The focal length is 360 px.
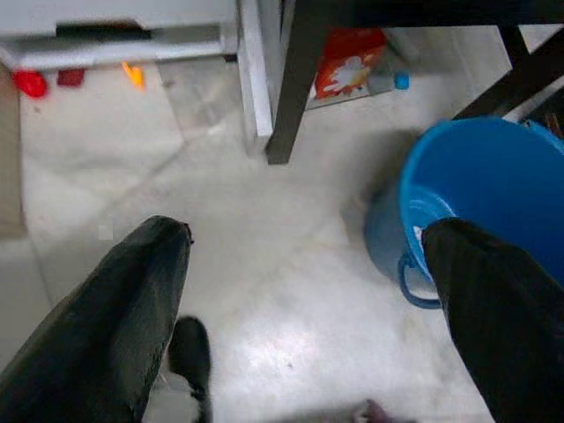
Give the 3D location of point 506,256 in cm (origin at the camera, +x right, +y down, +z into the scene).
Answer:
(4.6, 1.0, 7.3)

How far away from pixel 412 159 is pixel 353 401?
436 millimetres

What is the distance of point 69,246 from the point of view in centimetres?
62.4

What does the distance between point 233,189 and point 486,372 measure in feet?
2.022

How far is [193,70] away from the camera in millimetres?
679

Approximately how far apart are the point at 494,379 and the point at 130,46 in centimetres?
74.6

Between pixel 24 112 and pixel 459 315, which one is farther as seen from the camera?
pixel 24 112

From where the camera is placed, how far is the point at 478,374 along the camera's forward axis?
0.256 feet

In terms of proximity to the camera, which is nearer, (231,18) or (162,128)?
(231,18)

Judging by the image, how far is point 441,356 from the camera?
654 millimetres

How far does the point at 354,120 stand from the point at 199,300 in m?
0.450

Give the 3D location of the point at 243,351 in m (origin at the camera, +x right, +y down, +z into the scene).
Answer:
(-0.067, 0.250, 0.621)

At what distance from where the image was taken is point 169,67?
2.214 ft

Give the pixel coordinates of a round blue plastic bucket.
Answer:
(494, 184)

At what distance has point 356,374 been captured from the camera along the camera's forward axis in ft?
2.088

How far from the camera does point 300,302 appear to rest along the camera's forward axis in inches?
25.36

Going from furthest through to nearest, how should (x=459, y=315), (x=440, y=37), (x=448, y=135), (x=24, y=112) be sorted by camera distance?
(x=440, y=37) > (x=24, y=112) > (x=448, y=135) > (x=459, y=315)

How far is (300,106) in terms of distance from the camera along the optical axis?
0.466 m
